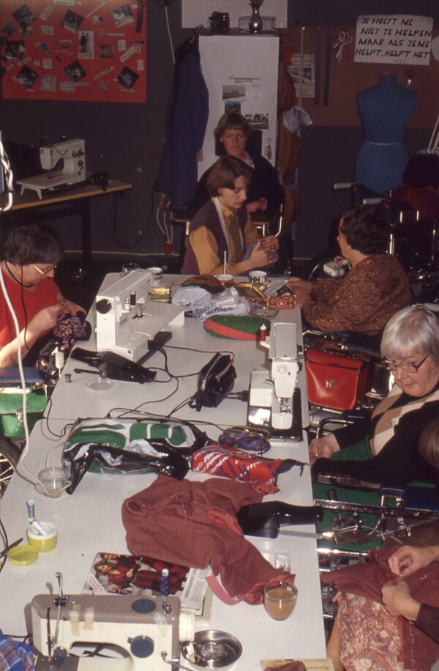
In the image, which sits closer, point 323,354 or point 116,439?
point 116,439

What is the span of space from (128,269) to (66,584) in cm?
203

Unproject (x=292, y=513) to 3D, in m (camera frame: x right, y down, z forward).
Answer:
(0.20, 0.48, 2.11)

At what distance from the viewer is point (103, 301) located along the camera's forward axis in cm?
292

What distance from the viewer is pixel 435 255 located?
509cm

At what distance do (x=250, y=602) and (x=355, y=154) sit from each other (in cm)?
515

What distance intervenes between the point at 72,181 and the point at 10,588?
4189mm

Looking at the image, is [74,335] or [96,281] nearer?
[74,335]

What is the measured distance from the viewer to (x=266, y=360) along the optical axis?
3.14 meters

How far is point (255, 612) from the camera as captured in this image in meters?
1.79

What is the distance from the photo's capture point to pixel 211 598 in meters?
1.83

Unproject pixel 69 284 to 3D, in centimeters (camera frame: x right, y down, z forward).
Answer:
(-118, -40, 608)

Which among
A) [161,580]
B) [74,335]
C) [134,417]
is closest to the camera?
[161,580]

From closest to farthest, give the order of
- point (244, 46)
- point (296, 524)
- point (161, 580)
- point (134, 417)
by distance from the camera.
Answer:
point (161, 580), point (296, 524), point (134, 417), point (244, 46)

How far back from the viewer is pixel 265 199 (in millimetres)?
5449

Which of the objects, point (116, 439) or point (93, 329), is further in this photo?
point (93, 329)

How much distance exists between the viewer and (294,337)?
8.66 ft

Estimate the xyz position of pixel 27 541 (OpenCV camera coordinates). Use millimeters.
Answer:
(-499, 535, 2008)

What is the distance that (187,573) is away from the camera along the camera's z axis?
1.90 m

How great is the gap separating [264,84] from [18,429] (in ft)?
12.3

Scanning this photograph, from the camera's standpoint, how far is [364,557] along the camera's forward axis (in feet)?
7.48

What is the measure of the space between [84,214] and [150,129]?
0.99 metres

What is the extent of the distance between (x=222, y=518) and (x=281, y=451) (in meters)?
0.52
